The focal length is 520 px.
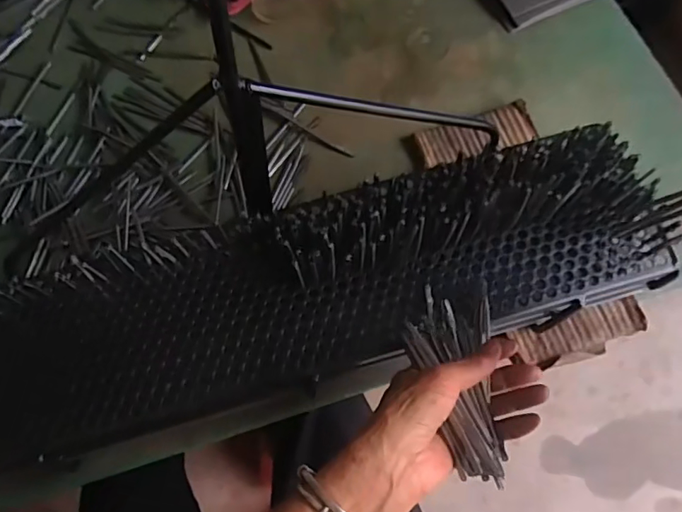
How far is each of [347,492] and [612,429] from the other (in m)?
0.958

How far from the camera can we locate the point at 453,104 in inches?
23.48

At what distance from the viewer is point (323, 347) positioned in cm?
39.5

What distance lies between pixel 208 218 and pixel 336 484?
1.008ft

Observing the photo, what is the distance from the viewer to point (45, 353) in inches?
15.25

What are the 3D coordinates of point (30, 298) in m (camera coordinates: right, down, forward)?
(-0.251, 0.034, 0.394)

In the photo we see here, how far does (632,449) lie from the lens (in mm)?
1057

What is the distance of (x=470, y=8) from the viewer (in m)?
0.647

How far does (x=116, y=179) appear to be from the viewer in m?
0.528

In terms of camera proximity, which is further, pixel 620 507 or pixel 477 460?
pixel 620 507

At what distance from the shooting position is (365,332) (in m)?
0.400

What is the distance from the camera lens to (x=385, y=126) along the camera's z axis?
1.893ft

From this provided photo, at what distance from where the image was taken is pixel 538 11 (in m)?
0.636

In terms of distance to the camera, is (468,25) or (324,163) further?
(468,25)

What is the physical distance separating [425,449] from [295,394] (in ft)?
0.461

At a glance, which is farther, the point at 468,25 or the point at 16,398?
the point at 468,25

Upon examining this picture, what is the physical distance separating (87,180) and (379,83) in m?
0.332

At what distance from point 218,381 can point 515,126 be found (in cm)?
39.8

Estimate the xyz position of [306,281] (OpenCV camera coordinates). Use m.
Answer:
(-0.029, 0.021, 0.412)

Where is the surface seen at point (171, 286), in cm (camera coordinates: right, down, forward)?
(-13.7, 2.5, 40.6)

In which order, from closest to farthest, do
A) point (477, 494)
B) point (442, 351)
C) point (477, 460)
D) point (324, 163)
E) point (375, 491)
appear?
point (375, 491), point (477, 460), point (442, 351), point (324, 163), point (477, 494)

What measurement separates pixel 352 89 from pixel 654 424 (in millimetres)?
922

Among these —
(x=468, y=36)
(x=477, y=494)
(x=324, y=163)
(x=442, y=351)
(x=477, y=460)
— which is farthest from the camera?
(x=477, y=494)
